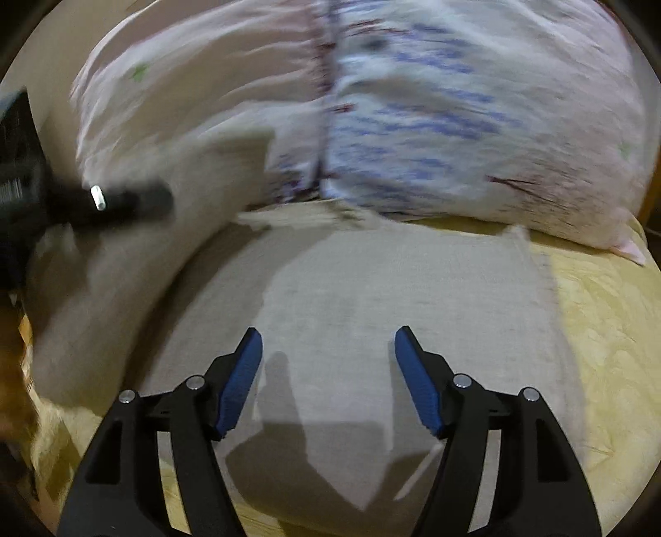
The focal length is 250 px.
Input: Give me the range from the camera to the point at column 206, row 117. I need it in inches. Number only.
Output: 8
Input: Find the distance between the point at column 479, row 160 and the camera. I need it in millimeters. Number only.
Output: 165
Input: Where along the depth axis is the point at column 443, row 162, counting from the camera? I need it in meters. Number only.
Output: 0.18
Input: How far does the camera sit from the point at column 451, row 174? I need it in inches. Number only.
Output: 7
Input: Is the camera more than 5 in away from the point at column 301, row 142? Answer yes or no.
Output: yes
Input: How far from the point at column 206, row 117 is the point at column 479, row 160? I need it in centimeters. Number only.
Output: 27
